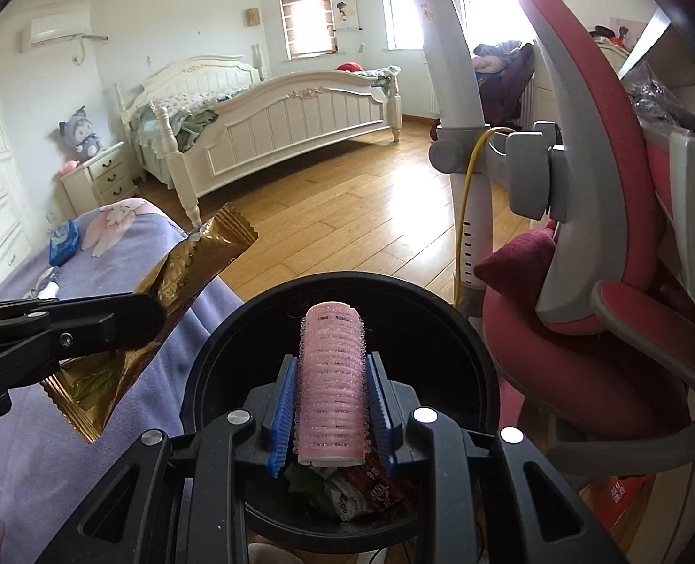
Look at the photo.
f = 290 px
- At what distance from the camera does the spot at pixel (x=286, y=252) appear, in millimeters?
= 1154
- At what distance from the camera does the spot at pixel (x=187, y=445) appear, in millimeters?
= 66
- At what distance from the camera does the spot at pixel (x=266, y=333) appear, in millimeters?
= 313
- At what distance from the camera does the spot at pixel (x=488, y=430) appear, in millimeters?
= 179
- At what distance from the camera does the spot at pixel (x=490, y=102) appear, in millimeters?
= 1732
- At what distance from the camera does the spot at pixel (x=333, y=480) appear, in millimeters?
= 321
